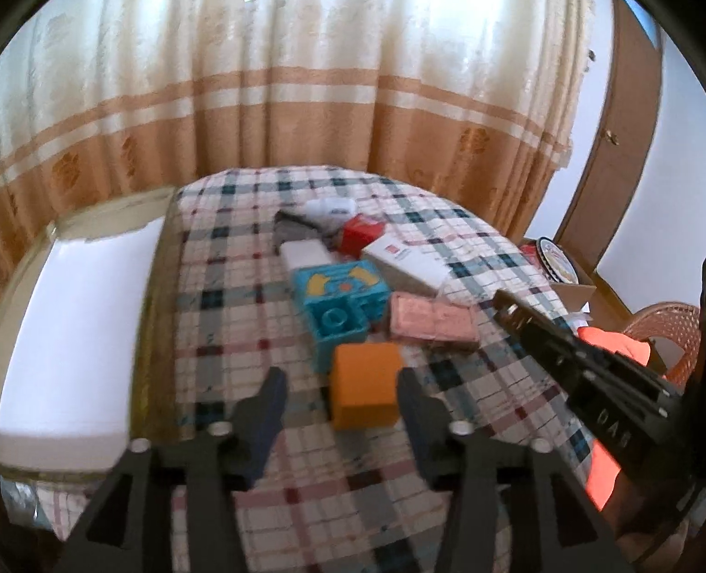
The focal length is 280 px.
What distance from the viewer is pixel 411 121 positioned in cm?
48.5

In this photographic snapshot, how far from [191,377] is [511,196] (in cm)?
79.6

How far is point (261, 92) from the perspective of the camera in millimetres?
374

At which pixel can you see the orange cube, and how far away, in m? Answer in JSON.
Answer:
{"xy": [365, 385], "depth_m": 0.140}

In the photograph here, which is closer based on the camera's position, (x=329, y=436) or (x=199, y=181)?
(x=329, y=436)

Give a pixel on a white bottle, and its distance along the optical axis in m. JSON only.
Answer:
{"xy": [330, 206], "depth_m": 0.298}

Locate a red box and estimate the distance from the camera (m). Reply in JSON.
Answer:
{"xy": [360, 233], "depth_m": 0.264}

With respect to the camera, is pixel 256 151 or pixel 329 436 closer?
pixel 329 436

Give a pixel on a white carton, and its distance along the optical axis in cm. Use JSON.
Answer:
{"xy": [406, 263], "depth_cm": 24.4}

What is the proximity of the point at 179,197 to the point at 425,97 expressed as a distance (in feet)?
1.76

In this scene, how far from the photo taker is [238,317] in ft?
0.68

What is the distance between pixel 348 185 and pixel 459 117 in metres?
0.37

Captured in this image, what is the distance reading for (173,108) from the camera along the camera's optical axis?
33.8cm

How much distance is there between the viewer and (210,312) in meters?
0.21

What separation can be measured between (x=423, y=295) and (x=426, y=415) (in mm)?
156

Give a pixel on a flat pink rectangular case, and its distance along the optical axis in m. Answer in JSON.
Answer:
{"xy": [434, 323], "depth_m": 0.210}

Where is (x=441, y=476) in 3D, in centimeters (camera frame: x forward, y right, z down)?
(6.1, 2.5, 5.1)

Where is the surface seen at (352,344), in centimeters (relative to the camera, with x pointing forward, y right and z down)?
(15.7, 0.0, 3.3)

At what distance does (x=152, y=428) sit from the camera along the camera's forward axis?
3.67 inches

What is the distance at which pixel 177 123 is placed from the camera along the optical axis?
356 millimetres

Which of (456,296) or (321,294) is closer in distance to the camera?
(321,294)

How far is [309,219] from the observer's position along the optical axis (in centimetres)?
26.7
